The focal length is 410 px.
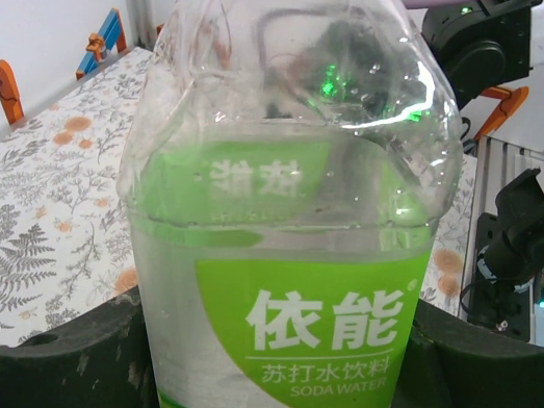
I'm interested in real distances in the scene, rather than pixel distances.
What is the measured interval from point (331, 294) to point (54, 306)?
474mm

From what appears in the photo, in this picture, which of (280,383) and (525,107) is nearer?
(280,383)

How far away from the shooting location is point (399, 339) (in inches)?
2.82

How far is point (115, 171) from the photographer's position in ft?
1.976

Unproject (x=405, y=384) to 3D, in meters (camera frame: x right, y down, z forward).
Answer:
(0.025, 0.035, 0.077)

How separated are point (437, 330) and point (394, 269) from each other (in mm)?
24

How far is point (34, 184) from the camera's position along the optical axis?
0.569 m

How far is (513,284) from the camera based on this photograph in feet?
1.681

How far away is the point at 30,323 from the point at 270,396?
459 millimetres

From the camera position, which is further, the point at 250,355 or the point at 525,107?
the point at 525,107

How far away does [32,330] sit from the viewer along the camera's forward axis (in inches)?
16.90

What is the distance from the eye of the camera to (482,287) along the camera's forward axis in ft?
1.690

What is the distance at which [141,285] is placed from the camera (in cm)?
7.2

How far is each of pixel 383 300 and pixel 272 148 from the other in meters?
0.030

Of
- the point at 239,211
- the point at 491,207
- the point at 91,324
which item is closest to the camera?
the point at 239,211

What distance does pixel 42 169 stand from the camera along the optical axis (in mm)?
591

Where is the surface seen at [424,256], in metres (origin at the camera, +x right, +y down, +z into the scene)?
(0.025, 0.009, 0.066)

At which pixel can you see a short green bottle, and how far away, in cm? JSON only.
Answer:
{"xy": [282, 275], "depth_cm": 6.1}
